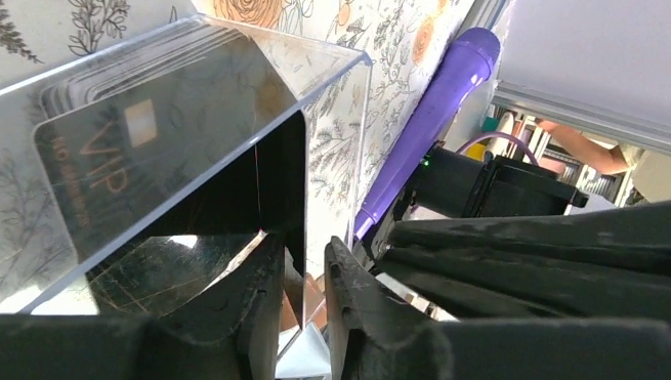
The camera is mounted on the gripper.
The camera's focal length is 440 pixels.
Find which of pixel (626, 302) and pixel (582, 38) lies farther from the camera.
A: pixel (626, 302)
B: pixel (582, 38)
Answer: B
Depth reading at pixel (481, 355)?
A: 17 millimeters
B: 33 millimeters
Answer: B
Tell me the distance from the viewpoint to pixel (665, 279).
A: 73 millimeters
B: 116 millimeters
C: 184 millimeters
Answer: A
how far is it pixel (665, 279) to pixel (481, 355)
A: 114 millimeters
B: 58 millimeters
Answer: B
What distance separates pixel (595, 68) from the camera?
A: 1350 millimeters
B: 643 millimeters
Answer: B
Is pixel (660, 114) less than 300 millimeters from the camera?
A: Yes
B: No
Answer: B
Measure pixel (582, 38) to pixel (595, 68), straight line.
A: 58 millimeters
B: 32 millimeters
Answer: A
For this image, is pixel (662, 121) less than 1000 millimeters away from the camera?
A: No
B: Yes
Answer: B
